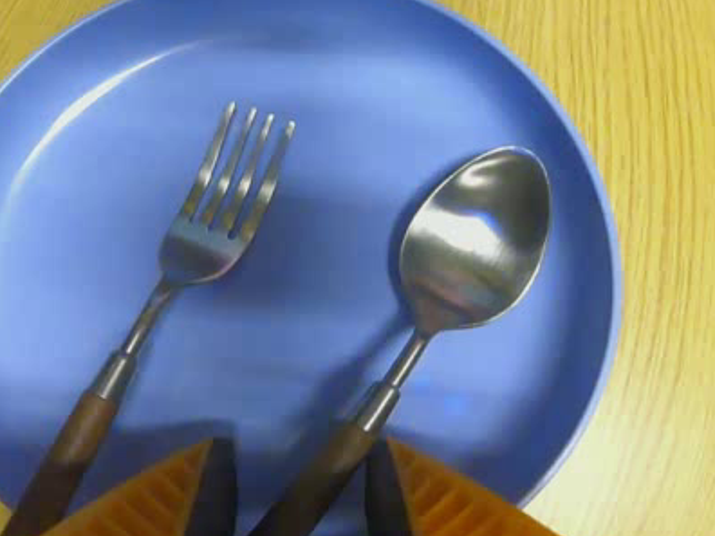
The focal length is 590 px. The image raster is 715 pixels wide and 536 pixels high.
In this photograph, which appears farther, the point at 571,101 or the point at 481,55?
the point at 571,101

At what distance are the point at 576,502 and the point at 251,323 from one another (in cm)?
12.3

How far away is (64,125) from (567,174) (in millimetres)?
164

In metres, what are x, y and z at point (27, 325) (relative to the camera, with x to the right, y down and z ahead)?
(-0.104, 0.023, 0.167)

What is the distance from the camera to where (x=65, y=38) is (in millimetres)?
163

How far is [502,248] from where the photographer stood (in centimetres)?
16.9

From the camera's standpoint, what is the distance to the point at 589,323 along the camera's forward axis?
15.6cm

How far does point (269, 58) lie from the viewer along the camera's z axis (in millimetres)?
186

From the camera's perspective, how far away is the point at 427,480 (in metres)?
0.126

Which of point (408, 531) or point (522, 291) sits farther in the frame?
point (522, 291)

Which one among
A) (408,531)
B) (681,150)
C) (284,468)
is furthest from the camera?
(681,150)

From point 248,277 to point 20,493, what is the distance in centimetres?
10.2

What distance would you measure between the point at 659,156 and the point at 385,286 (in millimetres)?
114

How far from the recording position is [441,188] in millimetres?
174

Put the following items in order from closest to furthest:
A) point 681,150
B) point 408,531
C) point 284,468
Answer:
point 408,531 < point 284,468 < point 681,150

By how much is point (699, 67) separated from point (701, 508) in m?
0.191

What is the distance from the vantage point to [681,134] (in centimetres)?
19.2

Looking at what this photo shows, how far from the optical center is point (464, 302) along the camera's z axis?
16.7 centimetres

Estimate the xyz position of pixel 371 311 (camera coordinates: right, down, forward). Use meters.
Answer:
(0.004, 0.015, 0.174)

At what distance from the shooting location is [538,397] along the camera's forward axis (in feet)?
0.523

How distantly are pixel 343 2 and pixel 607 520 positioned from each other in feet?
0.705

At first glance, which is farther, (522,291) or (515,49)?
(515,49)

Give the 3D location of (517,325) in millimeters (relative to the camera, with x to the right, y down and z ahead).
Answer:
(47, 20, 170)
